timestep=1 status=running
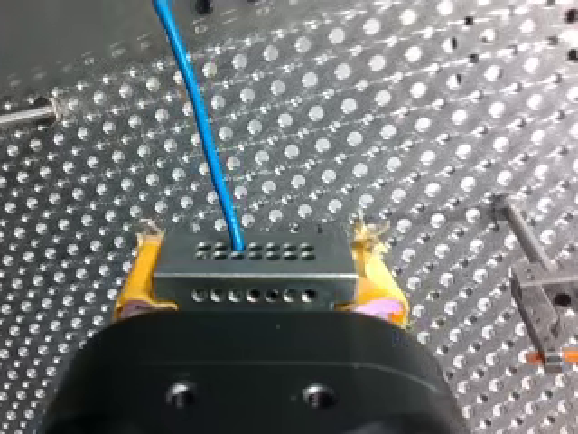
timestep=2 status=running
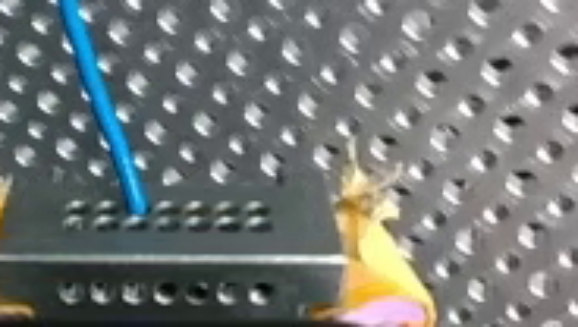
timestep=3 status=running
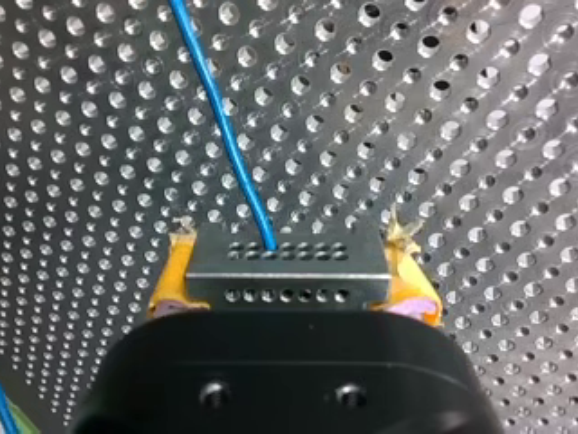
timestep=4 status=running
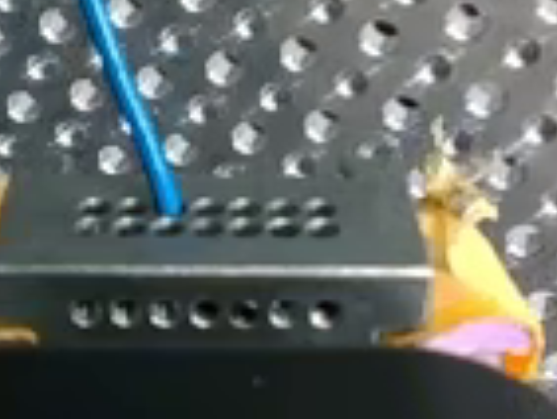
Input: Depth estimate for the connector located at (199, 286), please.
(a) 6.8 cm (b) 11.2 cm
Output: b
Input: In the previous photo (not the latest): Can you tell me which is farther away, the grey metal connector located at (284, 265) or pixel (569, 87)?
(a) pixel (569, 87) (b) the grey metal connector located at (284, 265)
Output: a
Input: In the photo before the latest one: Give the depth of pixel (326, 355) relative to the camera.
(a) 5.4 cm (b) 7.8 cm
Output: b
